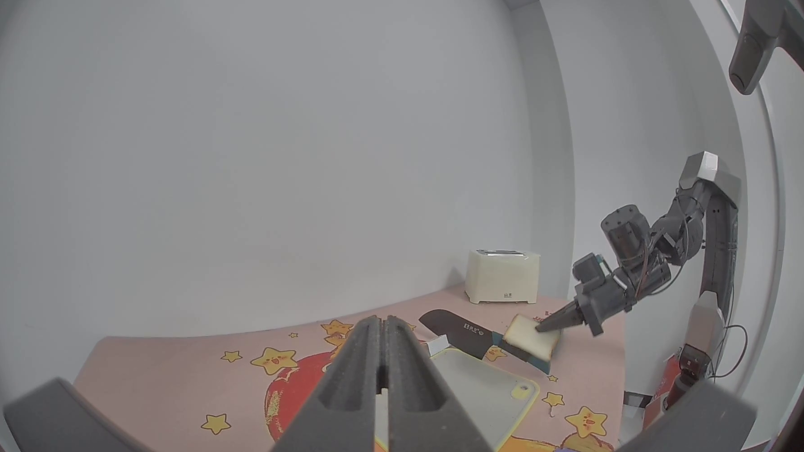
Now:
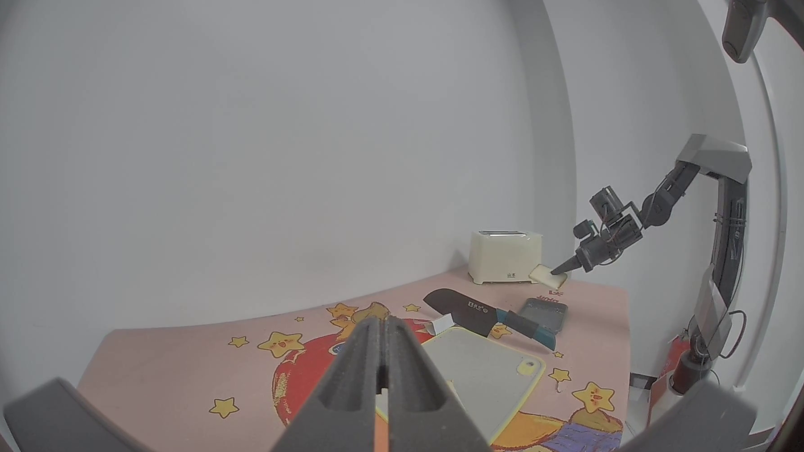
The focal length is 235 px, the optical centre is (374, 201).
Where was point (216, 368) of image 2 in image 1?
[208, 383]
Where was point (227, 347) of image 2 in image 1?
[220, 361]
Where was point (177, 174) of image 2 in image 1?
[176, 184]
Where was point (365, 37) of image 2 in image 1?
[369, 53]
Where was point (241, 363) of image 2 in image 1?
[234, 379]
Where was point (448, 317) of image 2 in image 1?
[443, 338]
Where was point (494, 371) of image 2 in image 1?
[488, 395]
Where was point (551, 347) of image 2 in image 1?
[545, 370]
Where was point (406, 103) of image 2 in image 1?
[407, 120]
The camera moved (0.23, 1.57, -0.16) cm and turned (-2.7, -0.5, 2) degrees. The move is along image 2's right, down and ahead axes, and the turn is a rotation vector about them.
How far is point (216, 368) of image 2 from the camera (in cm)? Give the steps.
In image 1: (208, 383)
Lens distortion: too large to triangulate
Depth by eye ≈ 26.8 cm
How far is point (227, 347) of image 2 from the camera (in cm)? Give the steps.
In image 1: (220, 361)
Lens distortion: too large to triangulate
Depth by eye ≈ 32.8 cm
